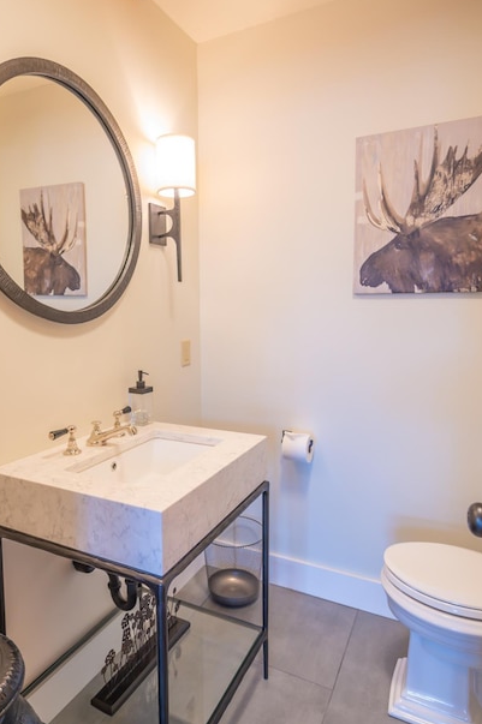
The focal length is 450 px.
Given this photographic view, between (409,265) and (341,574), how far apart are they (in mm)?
1380

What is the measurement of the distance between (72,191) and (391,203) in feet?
3.99

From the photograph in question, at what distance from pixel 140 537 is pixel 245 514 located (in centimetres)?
112

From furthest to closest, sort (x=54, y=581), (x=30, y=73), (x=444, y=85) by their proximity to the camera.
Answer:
(x=444, y=85)
(x=54, y=581)
(x=30, y=73)

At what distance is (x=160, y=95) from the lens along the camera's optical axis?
5.99 feet

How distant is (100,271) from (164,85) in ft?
3.02

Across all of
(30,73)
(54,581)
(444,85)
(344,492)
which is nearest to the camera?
(30,73)

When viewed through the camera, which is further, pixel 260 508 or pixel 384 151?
pixel 260 508

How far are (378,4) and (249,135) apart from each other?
68 centimetres

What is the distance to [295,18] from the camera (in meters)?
1.89

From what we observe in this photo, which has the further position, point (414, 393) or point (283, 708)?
point (414, 393)

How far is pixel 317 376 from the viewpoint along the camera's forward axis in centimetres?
208

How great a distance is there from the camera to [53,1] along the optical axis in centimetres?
130

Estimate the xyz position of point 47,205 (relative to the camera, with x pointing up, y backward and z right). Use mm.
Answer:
(497, -1352, -614)

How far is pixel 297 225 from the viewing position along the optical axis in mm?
2007

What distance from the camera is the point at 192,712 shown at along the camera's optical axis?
1486 mm

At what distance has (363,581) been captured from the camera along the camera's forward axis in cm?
210

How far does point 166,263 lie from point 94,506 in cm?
115

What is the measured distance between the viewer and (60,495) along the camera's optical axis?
3.74 feet

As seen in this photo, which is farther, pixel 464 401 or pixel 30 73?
pixel 464 401

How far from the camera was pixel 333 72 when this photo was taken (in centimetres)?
187

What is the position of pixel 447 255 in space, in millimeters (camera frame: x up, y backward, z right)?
(414, -1783, 775)

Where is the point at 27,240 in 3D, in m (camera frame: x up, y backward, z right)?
(0.37, -1.28, -0.64)
